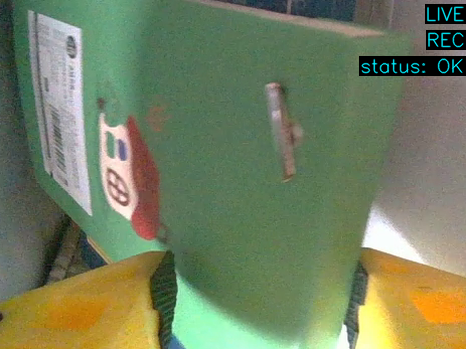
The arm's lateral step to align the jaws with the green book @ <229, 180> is 0.2 in to the left.
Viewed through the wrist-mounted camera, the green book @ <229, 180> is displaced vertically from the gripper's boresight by 1.0 in up.
